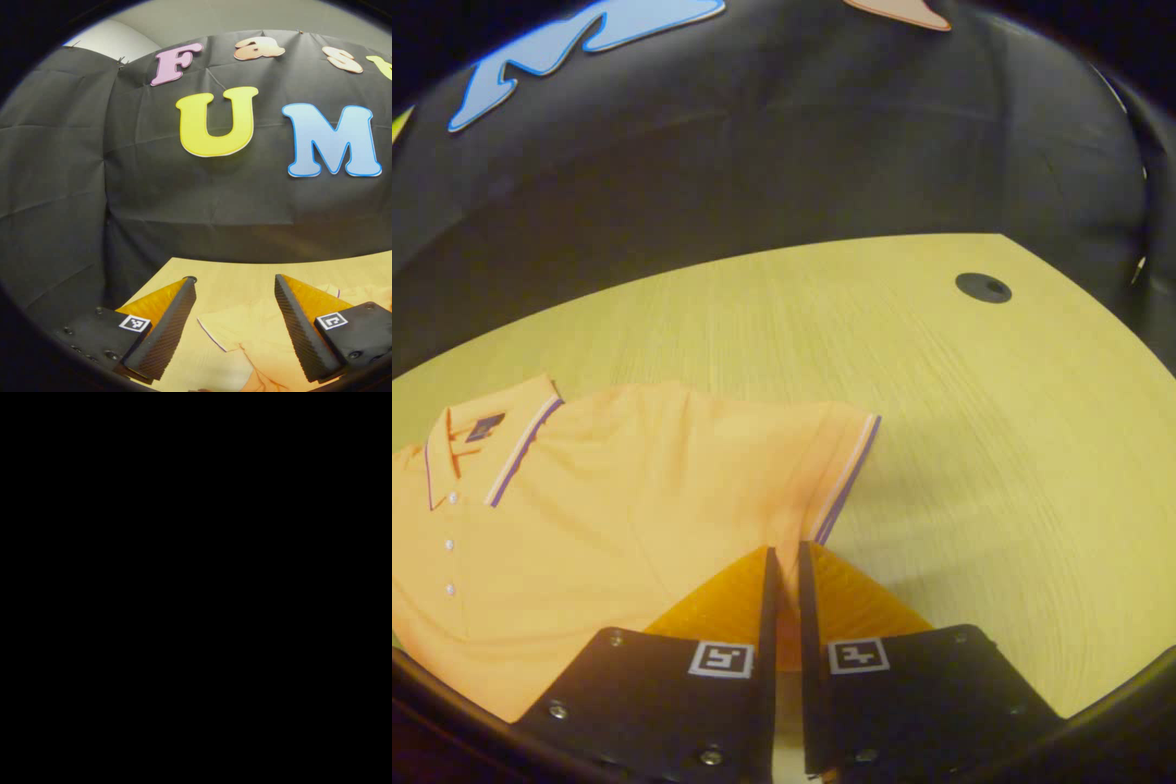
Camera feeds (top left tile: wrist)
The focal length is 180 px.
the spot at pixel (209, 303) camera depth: 432 mm
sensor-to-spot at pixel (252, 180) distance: 622 mm
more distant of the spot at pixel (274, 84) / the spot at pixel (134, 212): the spot at pixel (134, 212)
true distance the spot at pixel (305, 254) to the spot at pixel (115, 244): 987 mm
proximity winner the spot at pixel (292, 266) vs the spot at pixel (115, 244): the spot at pixel (292, 266)
